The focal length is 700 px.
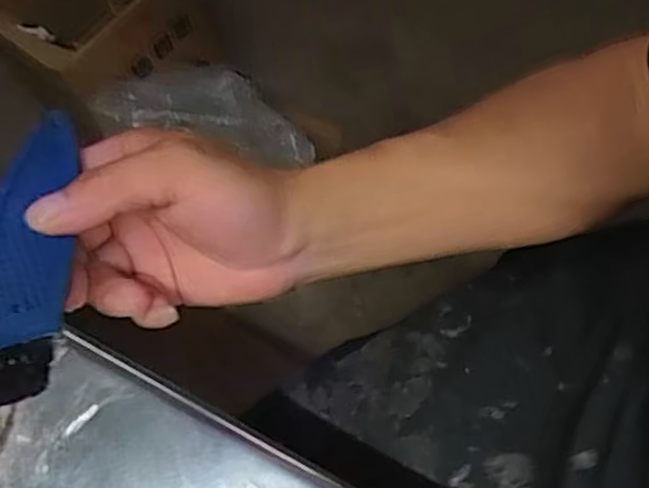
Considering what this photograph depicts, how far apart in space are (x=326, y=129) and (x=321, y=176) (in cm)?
113.5

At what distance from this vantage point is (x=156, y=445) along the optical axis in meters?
0.400

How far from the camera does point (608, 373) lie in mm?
426

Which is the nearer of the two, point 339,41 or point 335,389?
point 335,389

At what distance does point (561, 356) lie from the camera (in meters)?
0.479

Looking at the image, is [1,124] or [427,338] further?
[1,124]

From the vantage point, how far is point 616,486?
0.416 m

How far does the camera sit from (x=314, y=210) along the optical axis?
33.1 cm

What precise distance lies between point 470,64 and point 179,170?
130.7 centimetres

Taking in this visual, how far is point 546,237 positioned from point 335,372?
0.818 feet

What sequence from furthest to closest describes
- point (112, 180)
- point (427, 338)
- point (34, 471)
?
point (427, 338) → point (34, 471) → point (112, 180)

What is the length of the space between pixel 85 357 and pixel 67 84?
0.750 m

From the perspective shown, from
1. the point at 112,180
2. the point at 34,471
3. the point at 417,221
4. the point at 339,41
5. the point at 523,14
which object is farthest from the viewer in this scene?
the point at 523,14

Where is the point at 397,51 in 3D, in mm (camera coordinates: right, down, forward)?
(151, -388, 1428)

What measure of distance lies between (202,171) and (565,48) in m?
1.554

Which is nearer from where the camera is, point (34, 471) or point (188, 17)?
point (34, 471)

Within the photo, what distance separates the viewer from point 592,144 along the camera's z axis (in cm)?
35.7

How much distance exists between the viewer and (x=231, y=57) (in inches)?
49.46

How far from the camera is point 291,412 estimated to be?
57.6 cm

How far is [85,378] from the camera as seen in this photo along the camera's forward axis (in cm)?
42.3

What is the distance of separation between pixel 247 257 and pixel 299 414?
0.286 meters

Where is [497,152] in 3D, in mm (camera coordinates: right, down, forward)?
(89, -47, 353)

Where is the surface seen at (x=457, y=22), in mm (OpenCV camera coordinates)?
(272, -450, 1428)
